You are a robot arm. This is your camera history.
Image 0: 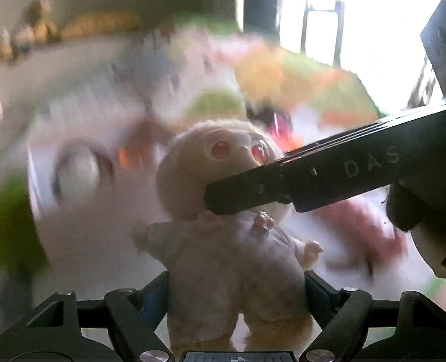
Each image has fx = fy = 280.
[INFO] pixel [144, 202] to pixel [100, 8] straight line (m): 1.413
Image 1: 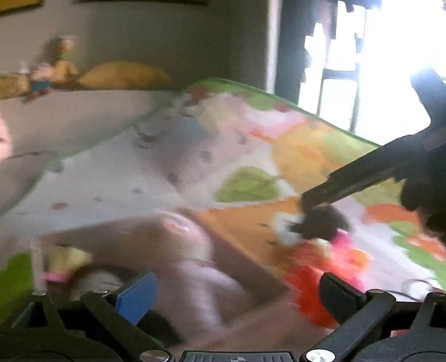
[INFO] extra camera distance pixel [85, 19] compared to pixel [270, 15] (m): 0.185
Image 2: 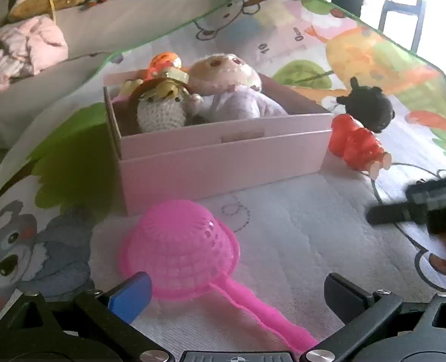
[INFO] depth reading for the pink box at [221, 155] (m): 0.218
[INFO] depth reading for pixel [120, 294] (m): 0.097
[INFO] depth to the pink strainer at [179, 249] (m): 0.154
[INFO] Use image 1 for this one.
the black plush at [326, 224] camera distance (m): 0.368
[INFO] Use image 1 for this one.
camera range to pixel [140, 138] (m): 0.776
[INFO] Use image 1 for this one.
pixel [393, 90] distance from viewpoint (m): 2.265
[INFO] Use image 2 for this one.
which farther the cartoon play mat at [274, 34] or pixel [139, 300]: cartoon play mat at [274, 34]
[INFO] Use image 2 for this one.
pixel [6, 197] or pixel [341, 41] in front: pixel [6, 197]
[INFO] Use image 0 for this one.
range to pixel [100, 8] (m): 1.169
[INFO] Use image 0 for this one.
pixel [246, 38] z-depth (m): 0.756
